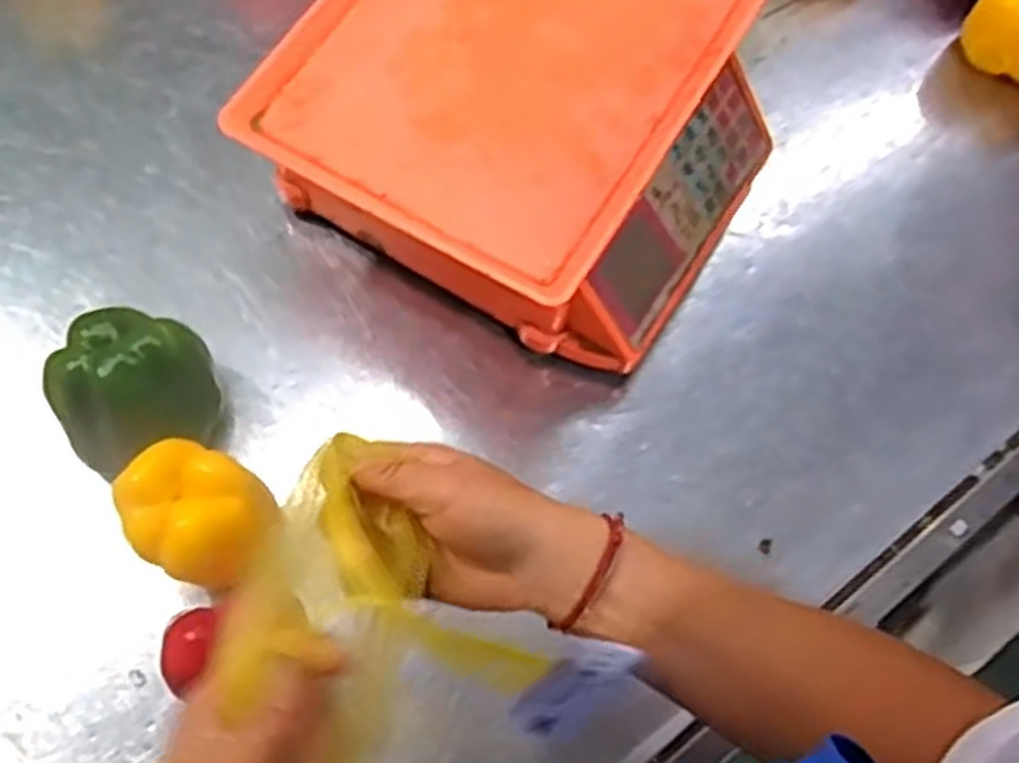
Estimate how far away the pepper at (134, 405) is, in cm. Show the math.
Edge pixels: (52, 412), (211, 356)
Real span ≈ 10.4 cm
Span in the image = √((211 − 52)² + (412 − 356)²) = 169 px
Focal length ≈ 940 px
Distance = focal length × real span ÷ span in the image = 940 × 10.4 ÷ 169 = 57.8 cm
